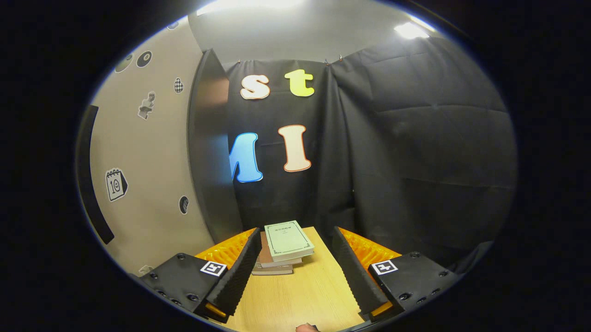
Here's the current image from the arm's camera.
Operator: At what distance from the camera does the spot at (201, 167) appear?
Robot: about 34.2 cm
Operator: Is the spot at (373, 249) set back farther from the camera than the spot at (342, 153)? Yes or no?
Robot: no
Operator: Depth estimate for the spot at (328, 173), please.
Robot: about 84.9 cm
